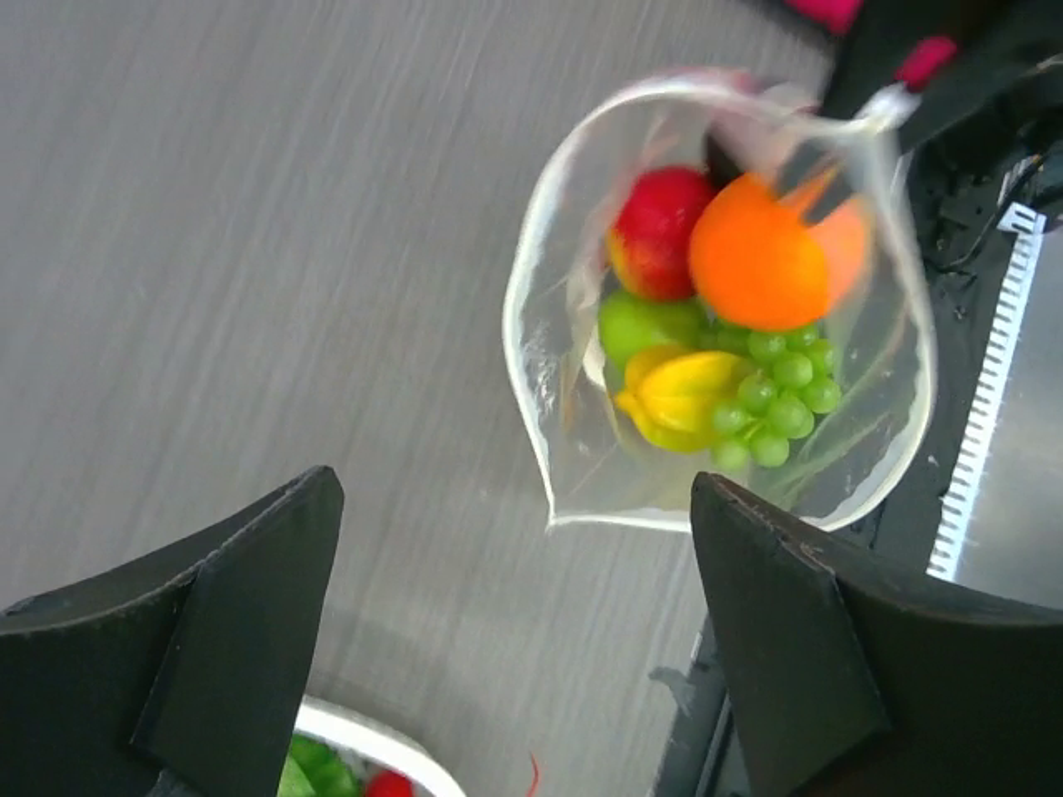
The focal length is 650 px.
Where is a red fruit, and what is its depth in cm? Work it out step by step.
Position in the image: (663, 224)
Edges: (643, 295), (672, 166)
Size in the image = √((672 − 643)² + (295 − 166)²) = 132 px
Actual size ≈ 6.7 cm
Distance from the camera = focal length × actual size ÷ size in the image = 650 × 6.7 ÷ 132 = 33.0 cm
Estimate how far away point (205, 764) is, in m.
0.085
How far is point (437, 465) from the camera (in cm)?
44.5
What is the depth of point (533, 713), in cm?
43.5
